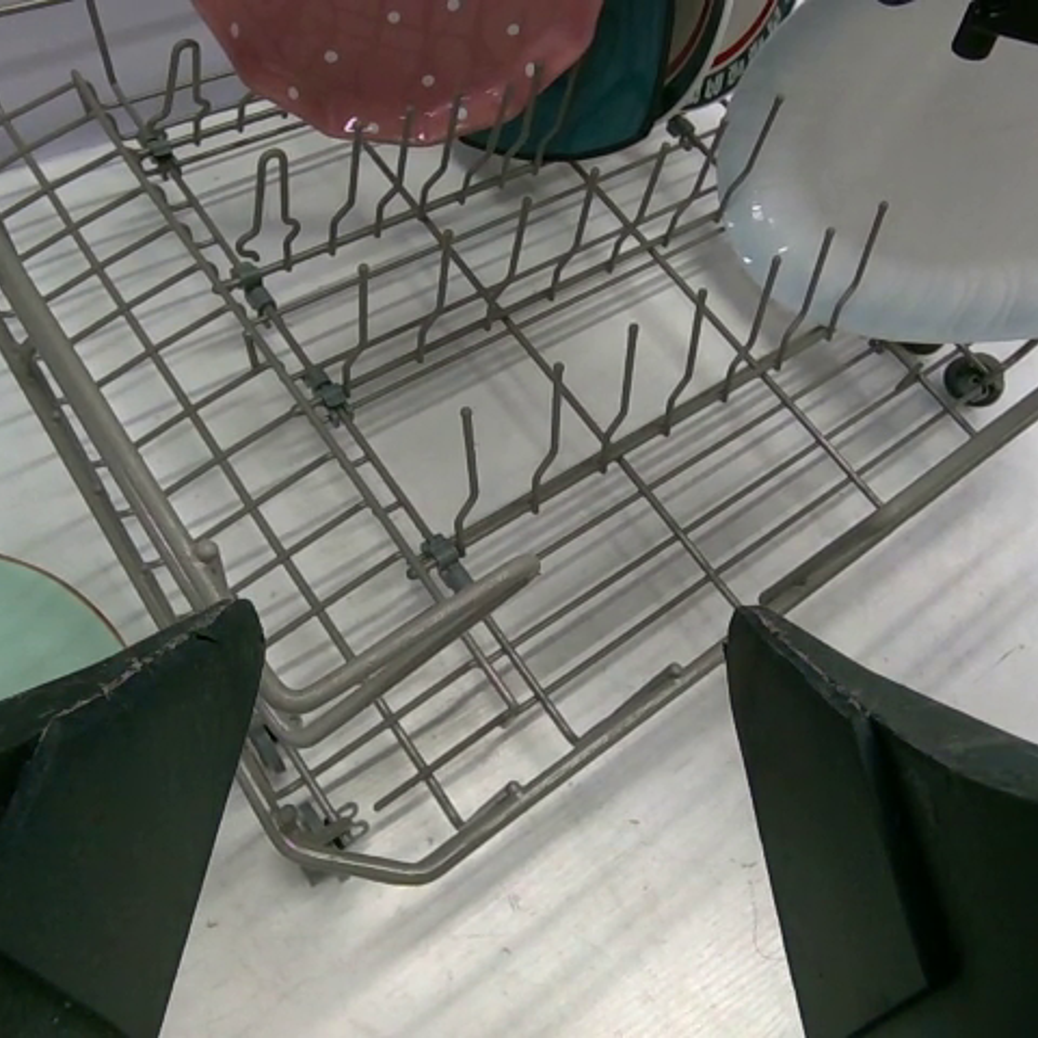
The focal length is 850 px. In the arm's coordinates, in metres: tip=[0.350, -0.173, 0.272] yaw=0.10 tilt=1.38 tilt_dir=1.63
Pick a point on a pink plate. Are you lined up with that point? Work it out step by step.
Pink plate: pixel (342, 63)
Going straight down, the gripper lands at: (405, 840)
Offset right in the picture ≈ -0.062 m
Offset up in the picture ≈ 0.354 m
Picture right, in the arm's axes = (cos(yaw), sin(yaw)) = (cos(0.10), sin(0.10)) = (0.995, 0.100)
Picture up, in the arm's axes = (-sin(yaw), cos(yaw)) = (-0.100, 0.995)
Move = offset right · picture right + offset up · picture up = -0.062 · (0.995, 0.100) + 0.354 · (-0.100, 0.995) = (-0.097, 0.346) m
Target = tip + move = (0.350, -0.173) + (-0.097, 0.346) = (0.253, 0.173) m
Distance to move = √((-0.097)² + 0.346²) = 0.359 m
Lined up (within 0.02 m)? 0.359 ≥ 0.02, so no
